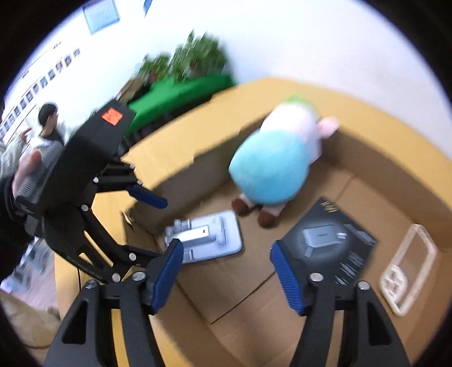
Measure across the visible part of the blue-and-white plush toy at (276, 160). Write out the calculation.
Real span ~ 9.3 cm
Opposite edges: (244, 140), (305, 178)
Span in pixels = sqrt((305 - 244)**2 + (178 - 140)**2) = 72 px
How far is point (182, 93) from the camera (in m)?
0.87
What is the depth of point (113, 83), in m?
1.40
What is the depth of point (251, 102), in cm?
52.1
